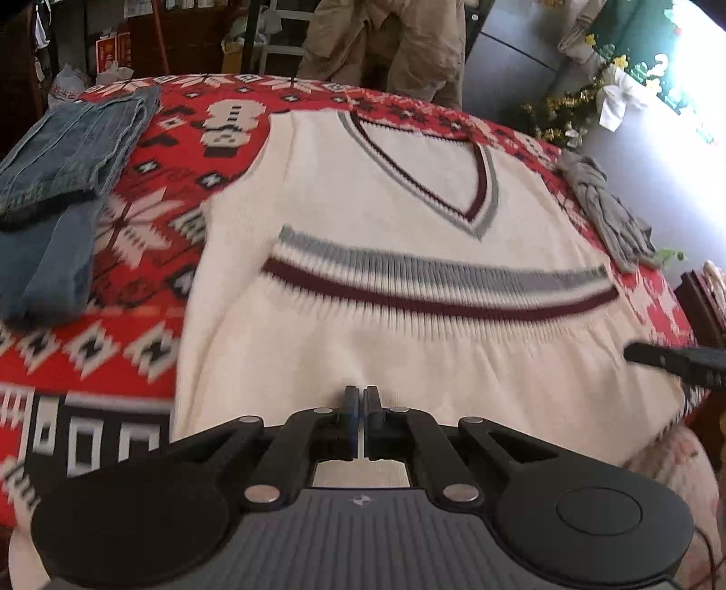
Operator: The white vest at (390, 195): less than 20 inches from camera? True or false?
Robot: True.
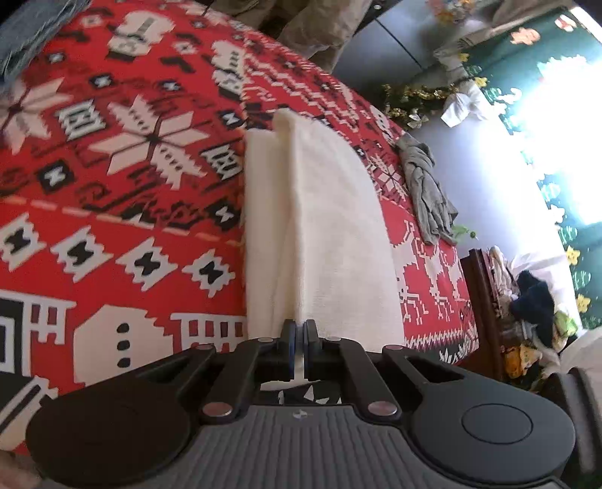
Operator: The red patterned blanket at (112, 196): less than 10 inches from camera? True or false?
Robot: True.
